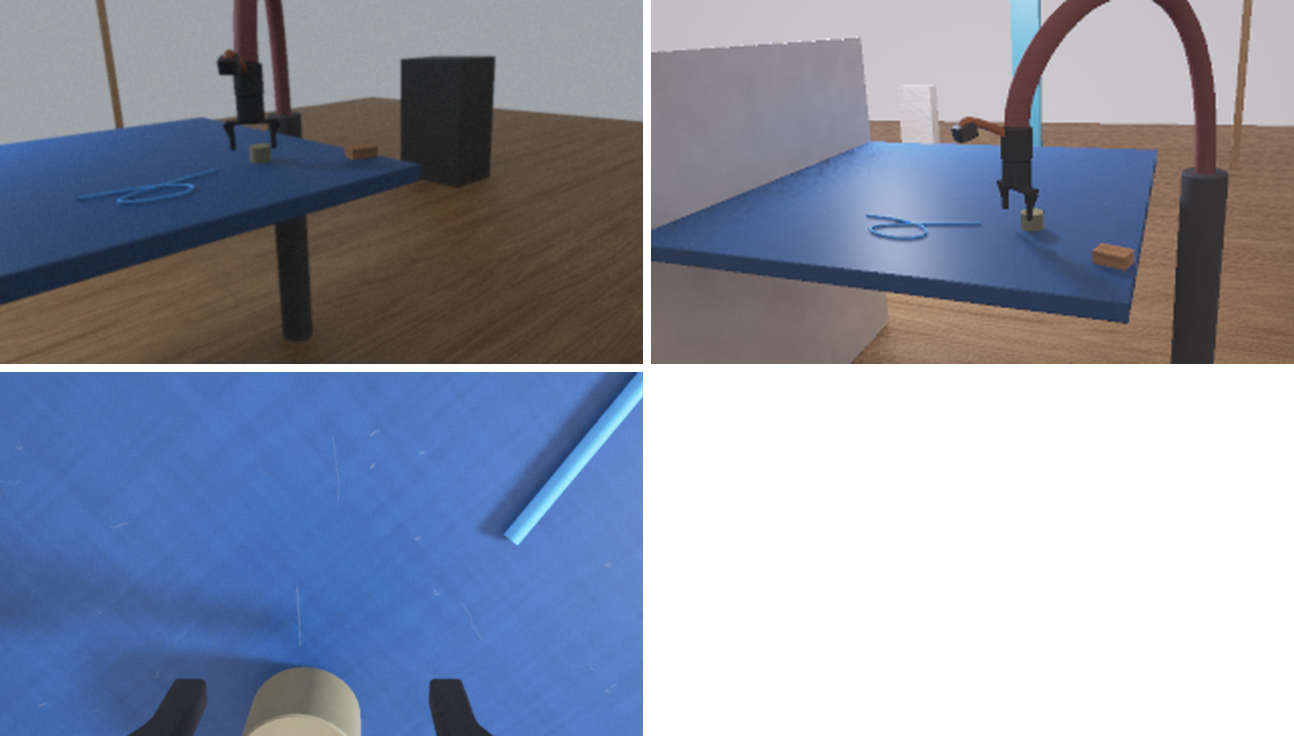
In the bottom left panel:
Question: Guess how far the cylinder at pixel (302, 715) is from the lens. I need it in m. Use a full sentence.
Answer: The z-distance from the camera to the cylinder at pixel (302, 715) is 0.152 m.

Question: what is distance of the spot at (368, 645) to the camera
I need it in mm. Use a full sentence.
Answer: The depth of the spot at (368, 645) is 176 mm.

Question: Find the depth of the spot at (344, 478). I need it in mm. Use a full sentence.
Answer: The spot at (344, 478) is at a depth of 160 mm.

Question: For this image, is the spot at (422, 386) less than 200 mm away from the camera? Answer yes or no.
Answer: Yes

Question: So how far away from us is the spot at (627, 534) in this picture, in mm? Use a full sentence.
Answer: Along the camera's viewing axis, the spot at (627, 534) is 160 mm out.

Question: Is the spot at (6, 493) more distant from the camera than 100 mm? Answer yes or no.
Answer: Yes

